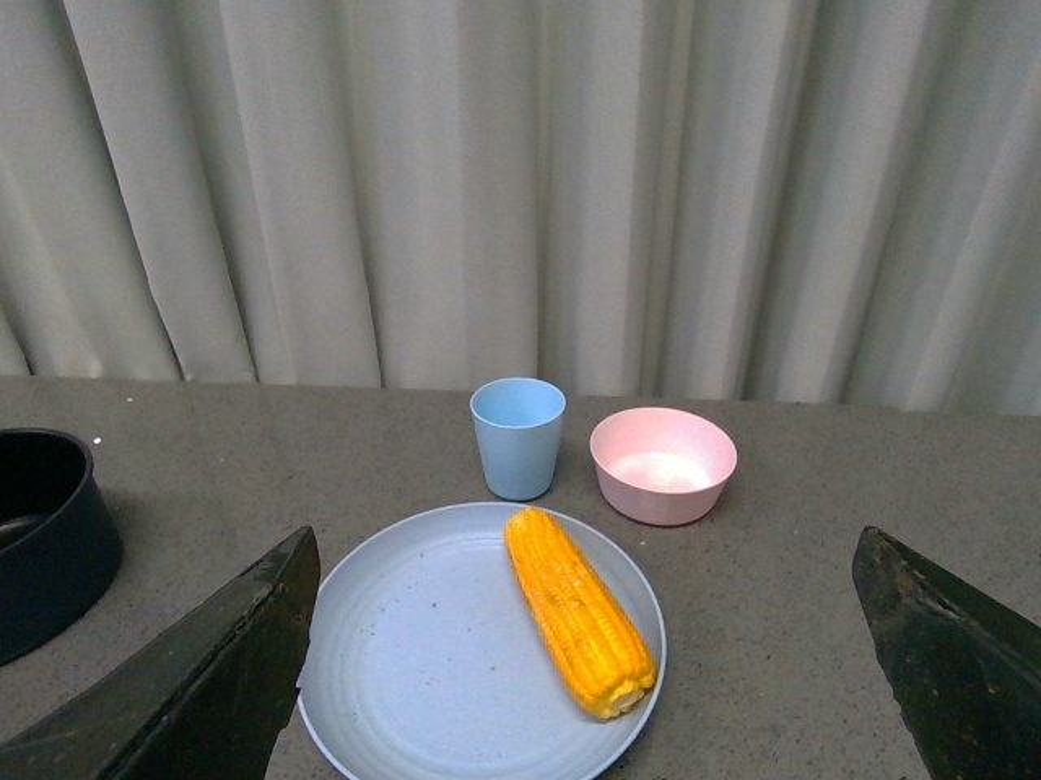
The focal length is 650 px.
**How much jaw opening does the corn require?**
~4.9cm

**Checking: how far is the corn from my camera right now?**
~38.3cm

